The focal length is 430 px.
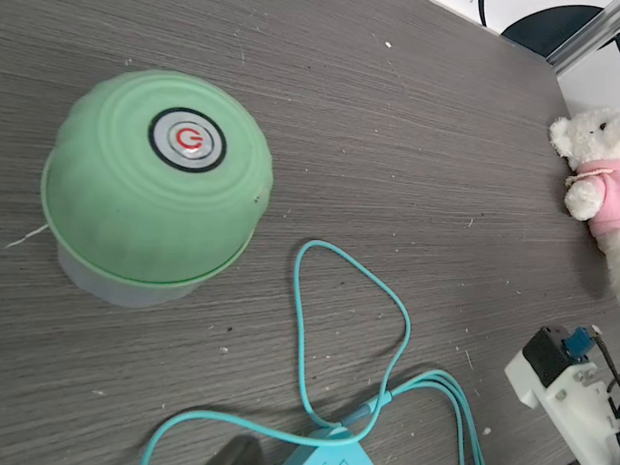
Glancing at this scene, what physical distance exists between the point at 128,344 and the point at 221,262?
8.1 centimetres

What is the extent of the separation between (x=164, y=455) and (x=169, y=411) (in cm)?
2.0

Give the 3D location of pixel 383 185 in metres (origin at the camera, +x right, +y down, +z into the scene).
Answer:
(0.070, -0.042, 0.400)

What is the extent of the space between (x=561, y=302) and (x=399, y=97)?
11.78 inches

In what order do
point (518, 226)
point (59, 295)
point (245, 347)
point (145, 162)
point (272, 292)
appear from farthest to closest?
point (518, 226)
point (272, 292)
point (245, 347)
point (59, 295)
point (145, 162)

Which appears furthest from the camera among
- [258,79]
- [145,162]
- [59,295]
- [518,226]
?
[518,226]

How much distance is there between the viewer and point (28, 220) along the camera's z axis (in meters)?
0.278

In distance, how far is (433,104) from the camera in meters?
0.481

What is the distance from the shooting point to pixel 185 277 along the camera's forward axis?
0.227 meters

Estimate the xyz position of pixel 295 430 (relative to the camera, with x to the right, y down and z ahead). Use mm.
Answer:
(-6, 118, 291)

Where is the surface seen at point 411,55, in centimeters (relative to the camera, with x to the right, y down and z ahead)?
(12.2, -19.9, 49.4)

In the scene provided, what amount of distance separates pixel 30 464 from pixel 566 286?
49.7cm

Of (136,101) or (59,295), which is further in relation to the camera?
(59,295)

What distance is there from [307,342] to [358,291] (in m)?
0.059

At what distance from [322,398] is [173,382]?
0.092 meters

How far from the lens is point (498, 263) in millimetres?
434

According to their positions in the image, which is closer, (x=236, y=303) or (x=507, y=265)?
(x=236, y=303)

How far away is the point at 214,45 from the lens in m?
0.372

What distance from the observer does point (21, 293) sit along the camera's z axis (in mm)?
265

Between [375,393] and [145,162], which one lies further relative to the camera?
[375,393]

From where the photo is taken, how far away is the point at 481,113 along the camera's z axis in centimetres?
52.5

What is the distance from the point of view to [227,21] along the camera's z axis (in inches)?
15.26

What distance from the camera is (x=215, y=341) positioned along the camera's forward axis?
29.1 centimetres
